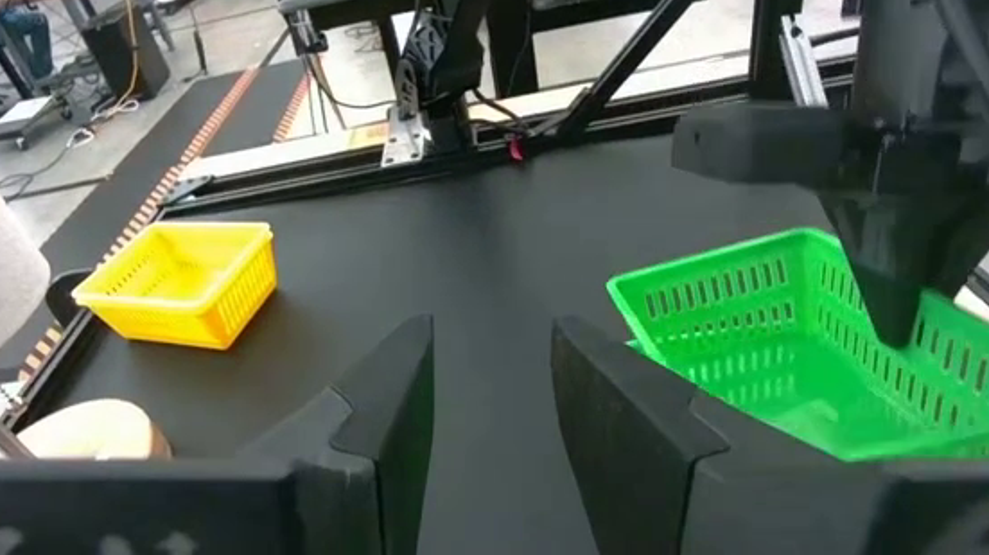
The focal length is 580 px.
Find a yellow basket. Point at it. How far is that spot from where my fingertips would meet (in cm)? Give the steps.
Where the fingertips would meet: pixel (495, 339), depth ≈ 11.0 cm
Yellow basket: pixel (194, 266), depth ≈ 59.8 cm
Ahead = object depth − fingertip depth = 59.8 − 11.0 = 48.8 cm
Right of the fingertips ≈ -26.4 cm
Down from the fingertips ≈ 1.1 cm
Total distance = √(ahead² + right² + down²) = √(48.8² + (-26.4)² + 1.1²) = 55.5 cm
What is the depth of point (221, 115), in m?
3.164
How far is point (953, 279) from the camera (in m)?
0.234
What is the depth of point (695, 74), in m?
0.689
